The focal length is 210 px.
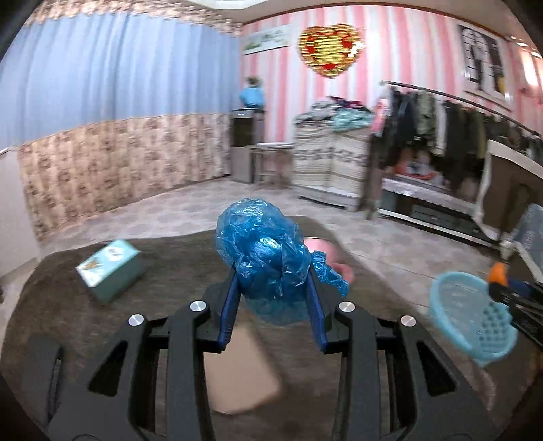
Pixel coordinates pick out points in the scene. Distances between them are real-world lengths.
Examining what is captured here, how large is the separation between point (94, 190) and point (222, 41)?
2579 mm

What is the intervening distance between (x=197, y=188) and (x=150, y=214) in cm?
88.1

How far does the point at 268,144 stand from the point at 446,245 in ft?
7.261

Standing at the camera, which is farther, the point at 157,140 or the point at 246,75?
the point at 246,75

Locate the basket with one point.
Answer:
(455, 305)

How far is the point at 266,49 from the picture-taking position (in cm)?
229.7

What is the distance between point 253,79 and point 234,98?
1.361ft

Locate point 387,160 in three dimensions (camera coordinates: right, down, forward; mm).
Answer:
(988, -475, 1560)

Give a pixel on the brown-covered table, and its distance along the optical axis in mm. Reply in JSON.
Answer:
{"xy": [170, 258], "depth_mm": 349}

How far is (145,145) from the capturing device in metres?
1.974

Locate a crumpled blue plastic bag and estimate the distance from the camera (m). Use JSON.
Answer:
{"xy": [261, 244], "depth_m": 0.105}

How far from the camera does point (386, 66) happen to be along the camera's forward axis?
1.616 metres

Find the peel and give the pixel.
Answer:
(497, 273)

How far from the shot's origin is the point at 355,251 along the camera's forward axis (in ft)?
4.392

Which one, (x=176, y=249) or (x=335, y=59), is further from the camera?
(x=335, y=59)

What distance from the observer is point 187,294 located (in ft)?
0.940

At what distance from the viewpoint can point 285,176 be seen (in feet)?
8.789

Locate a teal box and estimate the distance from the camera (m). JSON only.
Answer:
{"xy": [109, 268], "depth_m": 0.247}

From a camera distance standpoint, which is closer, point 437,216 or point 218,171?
point 437,216

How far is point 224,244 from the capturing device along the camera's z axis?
0.114m

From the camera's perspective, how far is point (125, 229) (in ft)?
4.865

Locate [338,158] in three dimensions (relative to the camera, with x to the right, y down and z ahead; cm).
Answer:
(64.2, -55.2, 188.2)
